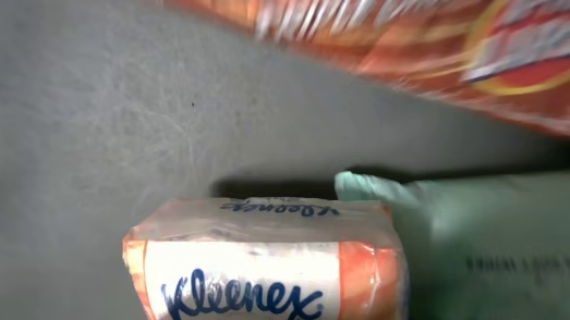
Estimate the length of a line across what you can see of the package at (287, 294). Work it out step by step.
Real size ≈ 4.8 cm
Edges: (138, 294), (403, 294)
Apparent size = 403 - 138 = 265 px
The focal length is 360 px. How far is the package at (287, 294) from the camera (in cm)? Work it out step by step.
Depth = focal length · real size / apparent size = 360 · 4.8 / 265 = 6.5 cm
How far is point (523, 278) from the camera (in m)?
0.076
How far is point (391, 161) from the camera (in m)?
0.092
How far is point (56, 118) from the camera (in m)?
0.095
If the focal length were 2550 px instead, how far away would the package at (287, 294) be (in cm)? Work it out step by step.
Depth = focal length · real size / apparent size = 2550 · 4.8 / 265 = 46.2 cm
